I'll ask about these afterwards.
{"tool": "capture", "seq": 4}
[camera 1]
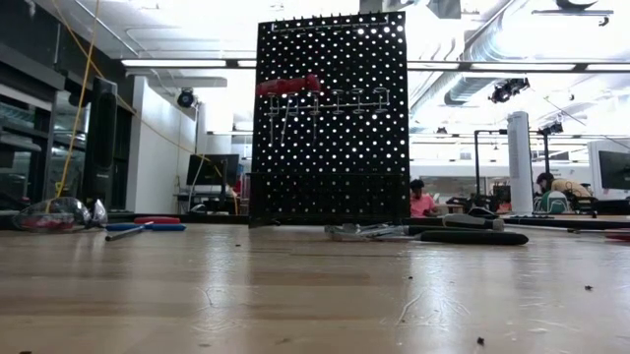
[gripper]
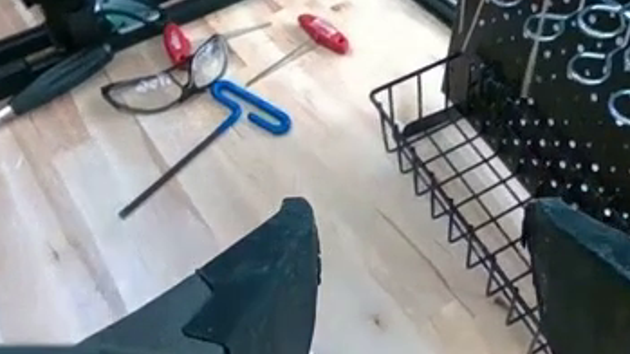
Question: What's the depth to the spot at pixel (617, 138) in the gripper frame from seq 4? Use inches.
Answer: 15.0

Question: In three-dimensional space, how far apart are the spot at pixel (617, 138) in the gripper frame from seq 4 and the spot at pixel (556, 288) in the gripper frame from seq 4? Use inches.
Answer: 13.4

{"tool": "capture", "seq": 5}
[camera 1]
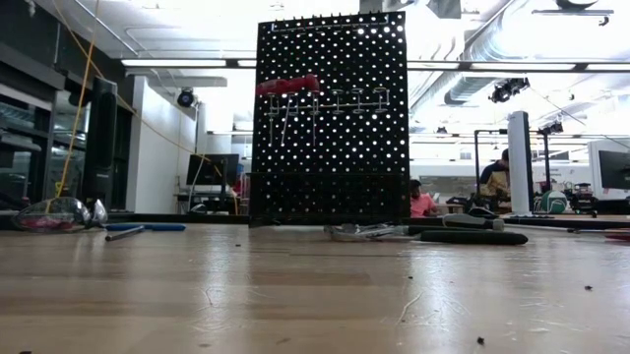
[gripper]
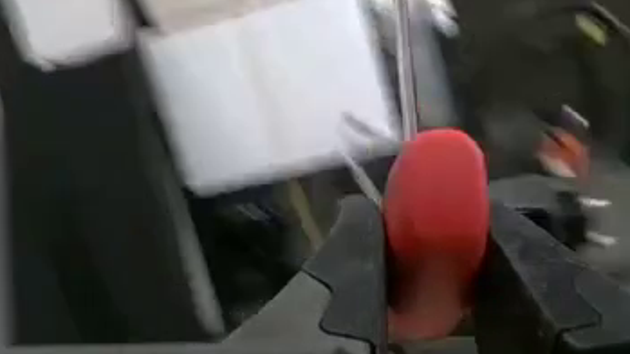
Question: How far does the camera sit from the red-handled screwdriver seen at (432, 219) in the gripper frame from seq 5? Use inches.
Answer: 3.2

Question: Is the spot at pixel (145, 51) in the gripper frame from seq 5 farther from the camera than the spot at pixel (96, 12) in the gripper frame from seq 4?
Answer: Yes

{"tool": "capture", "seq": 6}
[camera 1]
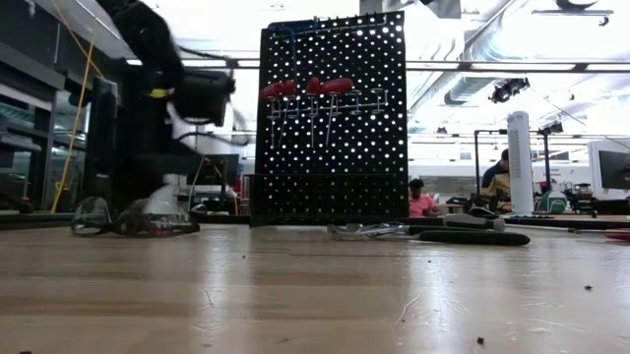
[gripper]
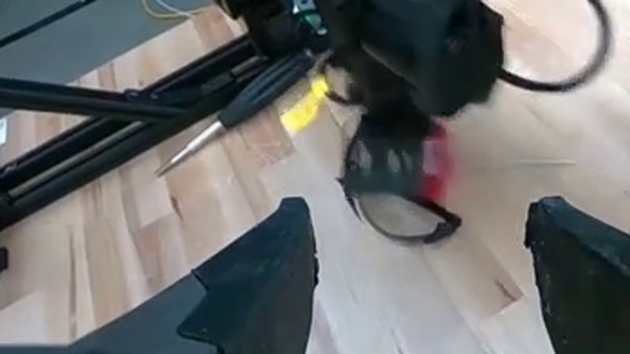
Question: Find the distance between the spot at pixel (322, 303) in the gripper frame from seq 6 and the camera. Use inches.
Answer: 17.8

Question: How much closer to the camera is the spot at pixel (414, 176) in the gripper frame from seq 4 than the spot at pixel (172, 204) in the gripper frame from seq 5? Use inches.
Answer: 83.4

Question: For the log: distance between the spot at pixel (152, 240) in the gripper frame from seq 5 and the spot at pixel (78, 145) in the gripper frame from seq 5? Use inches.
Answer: 20.6

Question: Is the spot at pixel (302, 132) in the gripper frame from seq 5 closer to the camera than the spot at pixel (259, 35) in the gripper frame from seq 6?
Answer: No

